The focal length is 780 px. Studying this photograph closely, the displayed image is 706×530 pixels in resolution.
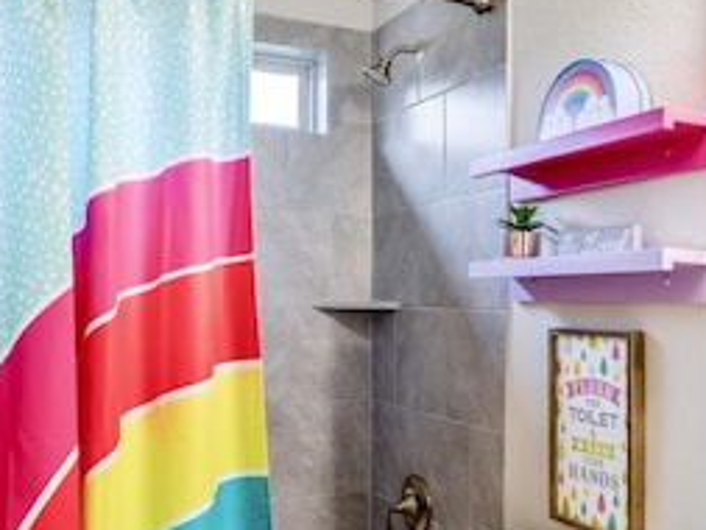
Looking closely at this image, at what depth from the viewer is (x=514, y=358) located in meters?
1.83

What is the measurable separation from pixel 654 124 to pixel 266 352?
1514 mm

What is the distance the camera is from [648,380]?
1.42 metres

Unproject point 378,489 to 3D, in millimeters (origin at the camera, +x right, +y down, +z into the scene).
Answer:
(87, 731, 2522)

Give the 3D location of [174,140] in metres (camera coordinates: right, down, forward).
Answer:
(-0.38, -0.26, 1.70)

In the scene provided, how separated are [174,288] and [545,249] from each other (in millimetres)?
801

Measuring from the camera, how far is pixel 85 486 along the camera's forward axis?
4.99 ft

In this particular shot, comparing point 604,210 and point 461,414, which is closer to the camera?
point 604,210

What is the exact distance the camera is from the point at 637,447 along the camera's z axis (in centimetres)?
142

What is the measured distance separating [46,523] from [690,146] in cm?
133

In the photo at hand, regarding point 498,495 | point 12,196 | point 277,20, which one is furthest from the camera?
point 277,20

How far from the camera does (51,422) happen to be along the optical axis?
146cm

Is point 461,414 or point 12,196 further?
point 461,414

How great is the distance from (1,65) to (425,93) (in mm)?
1154

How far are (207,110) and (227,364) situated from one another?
21.7 inches

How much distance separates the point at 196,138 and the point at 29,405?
0.64 metres

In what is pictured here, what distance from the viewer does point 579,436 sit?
1.56m

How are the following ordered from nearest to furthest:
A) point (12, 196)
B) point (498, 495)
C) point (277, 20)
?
point (12, 196), point (498, 495), point (277, 20)

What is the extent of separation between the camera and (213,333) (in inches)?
66.1

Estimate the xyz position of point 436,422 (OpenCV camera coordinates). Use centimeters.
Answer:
(24, 44, 217)

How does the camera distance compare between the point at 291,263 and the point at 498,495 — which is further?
the point at 291,263

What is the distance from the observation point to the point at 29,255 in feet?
4.90

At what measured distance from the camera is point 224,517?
1669 mm
